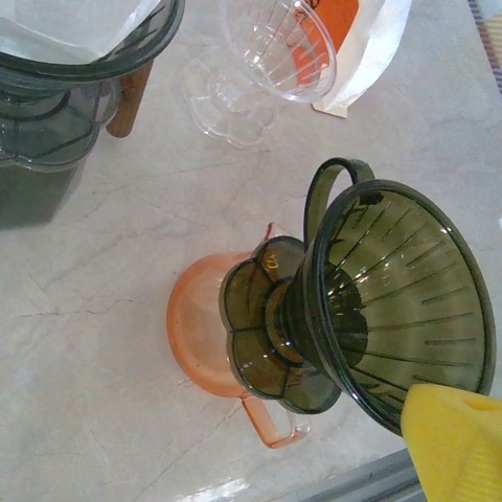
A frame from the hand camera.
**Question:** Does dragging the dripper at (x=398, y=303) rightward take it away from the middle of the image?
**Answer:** yes

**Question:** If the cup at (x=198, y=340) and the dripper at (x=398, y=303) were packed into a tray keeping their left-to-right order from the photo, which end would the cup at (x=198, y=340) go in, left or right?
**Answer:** left

